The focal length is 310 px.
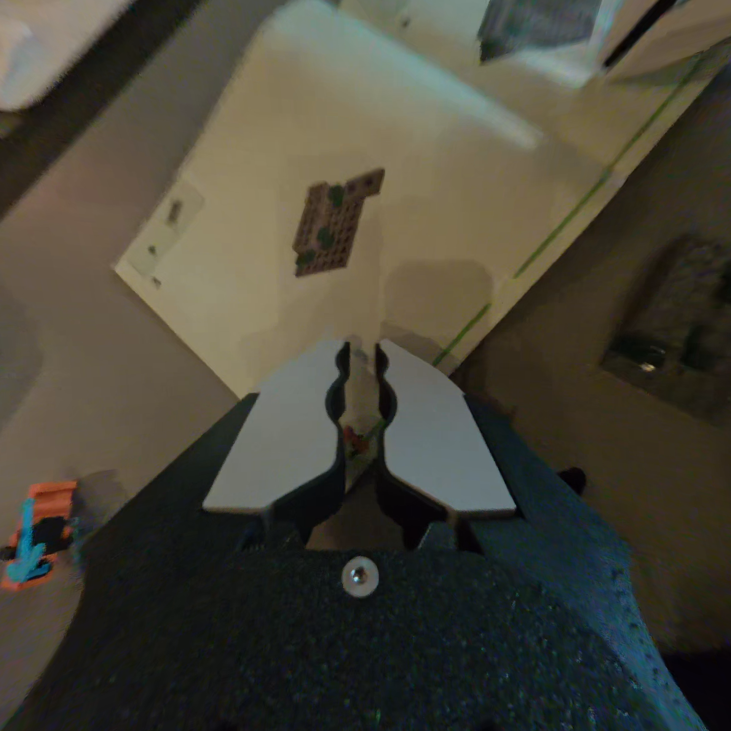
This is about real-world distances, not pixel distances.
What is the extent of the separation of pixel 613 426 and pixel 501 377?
0.05m

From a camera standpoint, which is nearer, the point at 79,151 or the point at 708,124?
the point at 708,124

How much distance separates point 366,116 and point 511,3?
0.339 feet

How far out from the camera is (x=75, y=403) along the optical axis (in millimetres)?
167

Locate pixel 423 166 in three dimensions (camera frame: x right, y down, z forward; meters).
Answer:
(0.026, -0.090, 0.138)

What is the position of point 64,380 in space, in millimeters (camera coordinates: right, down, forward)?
(-166, 8, 169)

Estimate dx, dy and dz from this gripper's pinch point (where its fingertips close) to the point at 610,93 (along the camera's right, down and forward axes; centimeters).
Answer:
(11.6, -11.9, 0.0)

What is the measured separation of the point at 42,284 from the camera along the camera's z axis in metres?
0.18

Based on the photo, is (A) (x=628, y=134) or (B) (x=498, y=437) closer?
(B) (x=498, y=437)

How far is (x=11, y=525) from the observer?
161 mm

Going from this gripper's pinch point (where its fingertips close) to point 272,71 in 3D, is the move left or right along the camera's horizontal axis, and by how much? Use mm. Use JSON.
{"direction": "left", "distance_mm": 44}

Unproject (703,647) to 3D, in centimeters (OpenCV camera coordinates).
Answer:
(12.8, 10.7, 11.7)

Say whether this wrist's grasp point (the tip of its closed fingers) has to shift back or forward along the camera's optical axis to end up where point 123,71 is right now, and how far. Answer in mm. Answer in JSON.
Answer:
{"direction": "forward", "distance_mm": 48}

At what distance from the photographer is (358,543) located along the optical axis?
0.454 feet

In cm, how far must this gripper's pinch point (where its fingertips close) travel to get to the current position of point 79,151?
21.8

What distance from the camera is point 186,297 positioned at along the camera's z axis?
16.3 centimetres

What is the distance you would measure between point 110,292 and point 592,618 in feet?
0.77

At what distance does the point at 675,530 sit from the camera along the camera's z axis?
0.12 meters

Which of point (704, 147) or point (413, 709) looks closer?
point (413, 709)

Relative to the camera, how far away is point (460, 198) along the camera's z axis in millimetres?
138

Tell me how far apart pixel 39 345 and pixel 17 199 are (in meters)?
0.10

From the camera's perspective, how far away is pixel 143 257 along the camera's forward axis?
17.1cm

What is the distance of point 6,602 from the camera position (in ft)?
0.51

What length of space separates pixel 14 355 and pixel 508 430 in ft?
0.85

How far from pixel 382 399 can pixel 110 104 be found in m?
0.25

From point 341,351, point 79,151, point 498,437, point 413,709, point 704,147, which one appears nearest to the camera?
point 413,709

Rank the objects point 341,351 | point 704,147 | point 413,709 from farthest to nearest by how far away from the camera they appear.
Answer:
point 704,147
point 341,351
point 413,709
